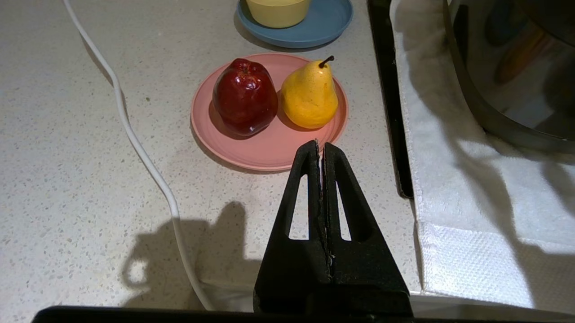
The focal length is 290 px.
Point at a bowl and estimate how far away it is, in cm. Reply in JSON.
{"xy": [278, 14], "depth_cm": 42.0}
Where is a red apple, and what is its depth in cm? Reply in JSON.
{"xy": [244, 97], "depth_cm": 28.9}
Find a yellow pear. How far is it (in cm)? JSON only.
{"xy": [308, 88], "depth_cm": 31.1}
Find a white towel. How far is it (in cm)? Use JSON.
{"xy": [494, 189], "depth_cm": 31.5}
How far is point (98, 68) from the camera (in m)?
0.40
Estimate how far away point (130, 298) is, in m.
0.25
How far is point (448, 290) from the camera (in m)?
0.26
